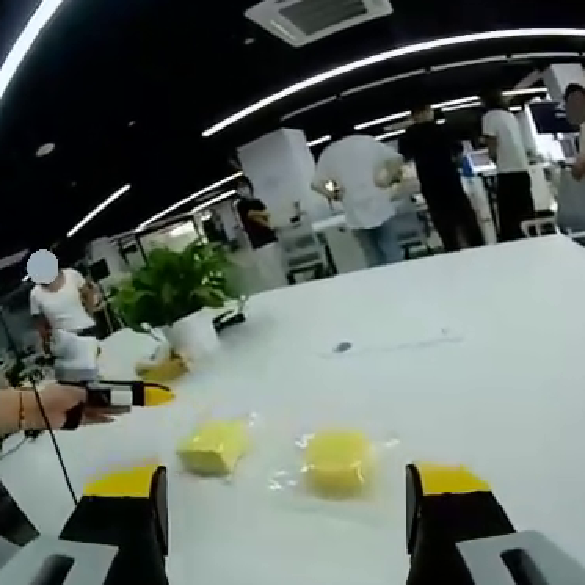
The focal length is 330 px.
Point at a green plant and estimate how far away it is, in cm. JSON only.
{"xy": [181, 283], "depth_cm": 84.3}
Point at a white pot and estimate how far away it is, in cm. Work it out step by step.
Position in the image: (192, 336)
Edges: (174, 348), (213, 328)
Apparent size = √((213 - 174)² + (348 - 328)²) = 44 px
Real size ≈ 12.7 cm
Depth = focal length · real size / apparent size = 330 · 12.7 / 44 = 95.2 cm
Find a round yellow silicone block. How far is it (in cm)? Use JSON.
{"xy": [337, 455], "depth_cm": 34.6}
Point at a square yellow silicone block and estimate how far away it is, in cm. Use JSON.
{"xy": [212, 454], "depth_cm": 42.3}
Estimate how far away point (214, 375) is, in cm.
78.2
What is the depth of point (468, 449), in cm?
31.9
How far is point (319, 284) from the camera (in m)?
1.222
